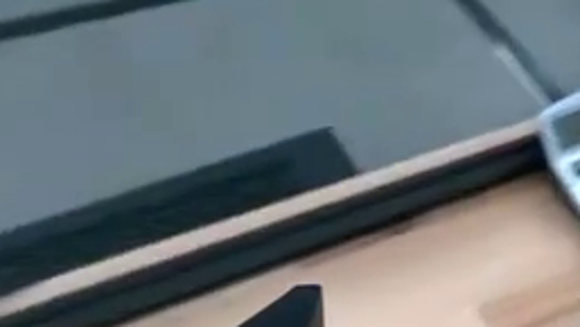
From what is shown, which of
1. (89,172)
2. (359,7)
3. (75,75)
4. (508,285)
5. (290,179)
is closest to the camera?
(508,285)

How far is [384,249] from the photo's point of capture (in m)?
0.46

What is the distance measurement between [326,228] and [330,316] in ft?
0.18

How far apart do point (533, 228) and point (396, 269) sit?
0.10 meters

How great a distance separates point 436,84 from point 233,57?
0.54 m

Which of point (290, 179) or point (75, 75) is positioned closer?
point (290, 179)

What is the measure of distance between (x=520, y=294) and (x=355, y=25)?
1719 mm

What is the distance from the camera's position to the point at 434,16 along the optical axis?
2132 millimetres

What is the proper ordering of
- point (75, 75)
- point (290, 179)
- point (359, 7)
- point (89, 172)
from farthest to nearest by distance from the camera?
point (359, 7) > point (75, 75) > point (89, 172) > point (290, 179)

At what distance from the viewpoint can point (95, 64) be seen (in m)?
1.96

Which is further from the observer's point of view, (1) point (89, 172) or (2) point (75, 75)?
(2) point (75, 75)

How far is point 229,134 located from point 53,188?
41.0cm

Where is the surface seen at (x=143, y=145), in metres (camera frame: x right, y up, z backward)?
(-0.335, 0.041, -1.771)

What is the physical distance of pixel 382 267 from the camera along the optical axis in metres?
0.45

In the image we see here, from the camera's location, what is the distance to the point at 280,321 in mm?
91

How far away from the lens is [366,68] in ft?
6.46

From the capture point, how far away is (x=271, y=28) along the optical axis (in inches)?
81.65

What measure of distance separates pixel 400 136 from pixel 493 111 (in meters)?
0.27

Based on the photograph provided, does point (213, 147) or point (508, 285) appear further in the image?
point (213, 147)

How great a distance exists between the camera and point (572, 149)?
0.47 m

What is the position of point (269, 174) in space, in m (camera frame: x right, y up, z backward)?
(-0.019, -0.013, -0.822)

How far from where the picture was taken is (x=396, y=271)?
0.45m

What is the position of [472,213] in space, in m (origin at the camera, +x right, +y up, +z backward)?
(0.122, -0.033, -0.476)
